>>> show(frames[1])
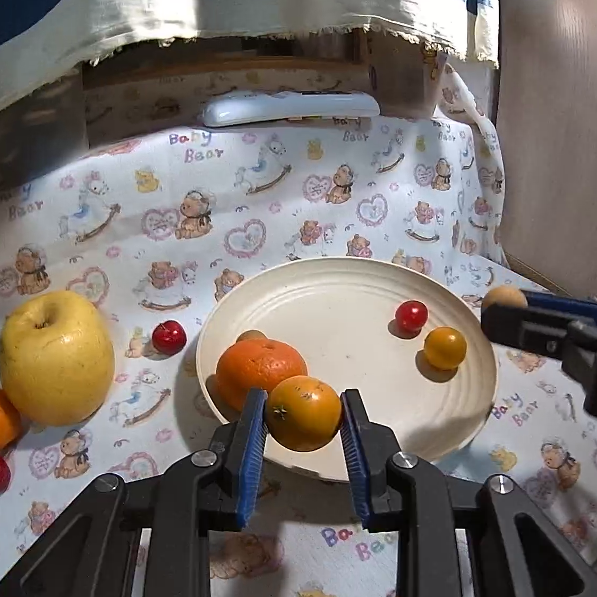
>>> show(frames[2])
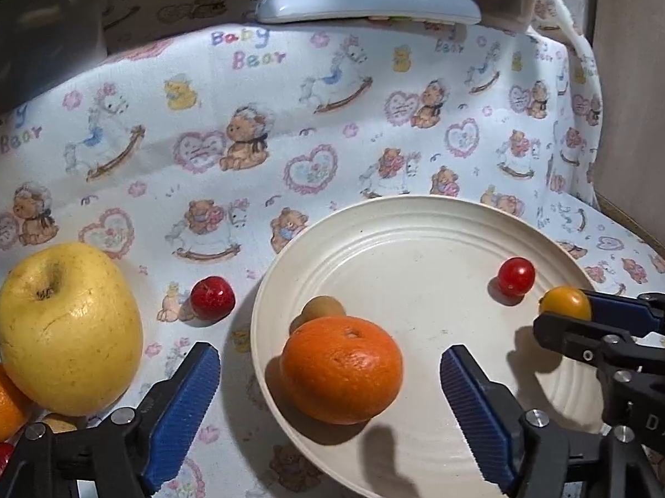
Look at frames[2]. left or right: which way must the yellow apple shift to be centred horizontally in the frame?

Right

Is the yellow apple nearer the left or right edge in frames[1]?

Left

